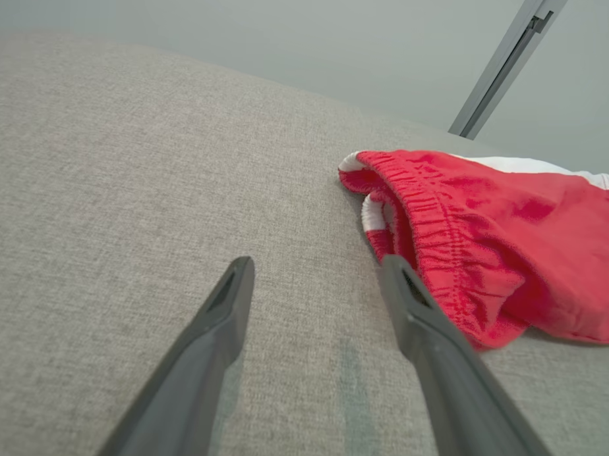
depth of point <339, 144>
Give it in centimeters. 25.8
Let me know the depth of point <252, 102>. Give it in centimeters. 28.0
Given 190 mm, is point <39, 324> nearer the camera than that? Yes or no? Yes.
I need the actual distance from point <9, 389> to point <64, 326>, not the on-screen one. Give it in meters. 0.024
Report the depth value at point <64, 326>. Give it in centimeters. 11.8
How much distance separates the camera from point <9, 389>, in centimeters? 10.2
